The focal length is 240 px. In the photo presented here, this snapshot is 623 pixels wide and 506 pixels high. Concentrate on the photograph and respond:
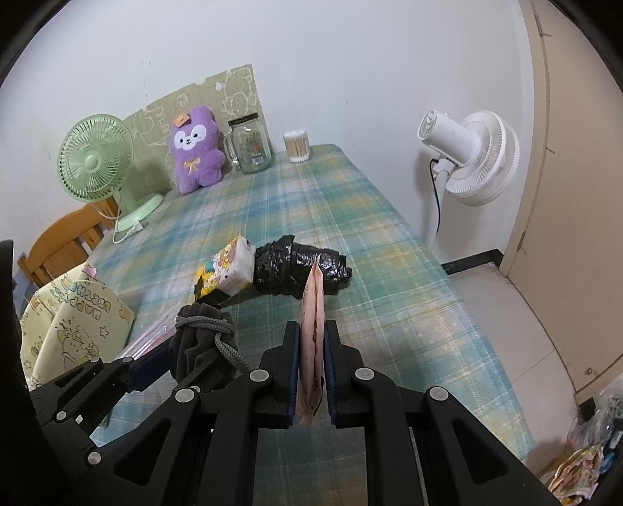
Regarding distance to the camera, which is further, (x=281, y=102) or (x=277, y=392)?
(x=281, y=102)

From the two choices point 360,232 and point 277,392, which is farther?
point 360,232

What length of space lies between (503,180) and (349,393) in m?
0.598

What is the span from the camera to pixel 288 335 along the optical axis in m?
0.104

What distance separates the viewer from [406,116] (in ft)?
1.857

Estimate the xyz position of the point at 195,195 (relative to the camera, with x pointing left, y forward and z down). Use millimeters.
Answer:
(273, 510, -174)

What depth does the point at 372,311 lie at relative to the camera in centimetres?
19.7

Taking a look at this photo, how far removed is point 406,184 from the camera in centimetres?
72.2

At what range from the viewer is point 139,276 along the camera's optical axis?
310 mm

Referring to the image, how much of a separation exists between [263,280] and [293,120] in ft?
1.730

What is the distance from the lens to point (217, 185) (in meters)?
0.520

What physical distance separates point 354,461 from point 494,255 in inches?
53.76

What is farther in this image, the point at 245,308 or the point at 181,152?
the point at 181,152

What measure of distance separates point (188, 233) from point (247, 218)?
111 millimetres

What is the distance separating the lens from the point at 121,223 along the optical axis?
1.620 feet

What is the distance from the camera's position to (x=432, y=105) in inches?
21.18

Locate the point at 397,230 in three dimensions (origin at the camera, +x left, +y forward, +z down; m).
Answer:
(-0.105, 0.269, -0.045)

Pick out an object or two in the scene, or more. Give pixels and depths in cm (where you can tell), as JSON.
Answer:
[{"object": "floor", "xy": [518, 323]}, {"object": "pink flat packet", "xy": [311, 323], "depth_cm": 11.3}]
